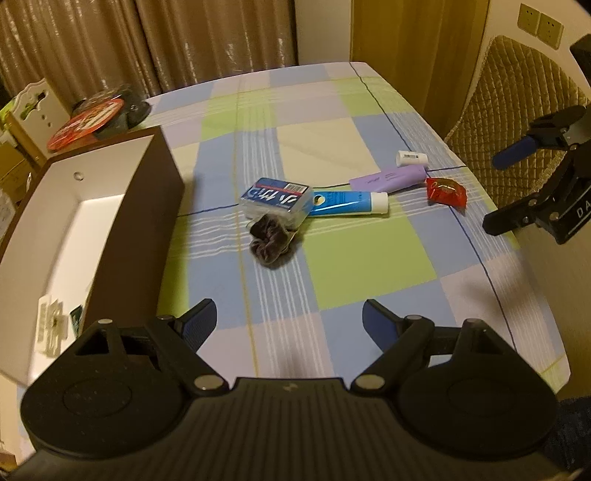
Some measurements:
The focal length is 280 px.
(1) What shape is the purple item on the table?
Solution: It is long and narrow, like a stick or slim box.
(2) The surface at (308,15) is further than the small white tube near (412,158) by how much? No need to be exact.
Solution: The additional distance from the camera to the surface at (308,15), beyond the small white tube near (412,158), is 54 cm.
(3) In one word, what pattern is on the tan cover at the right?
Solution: Quilted
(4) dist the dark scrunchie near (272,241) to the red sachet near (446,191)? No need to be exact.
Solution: The direct distance between the dark scrunchie near (272,241) and the red sachet near (446,191) works out to 25 cm.
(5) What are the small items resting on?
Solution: They are on a table covered with a checked cloth.
